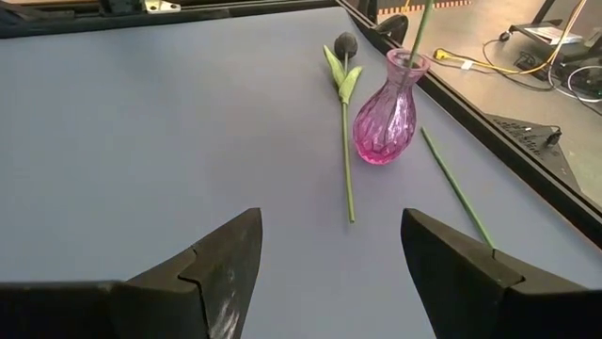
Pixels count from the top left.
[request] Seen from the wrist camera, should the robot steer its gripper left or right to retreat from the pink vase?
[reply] left
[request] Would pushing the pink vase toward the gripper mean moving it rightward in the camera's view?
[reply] no
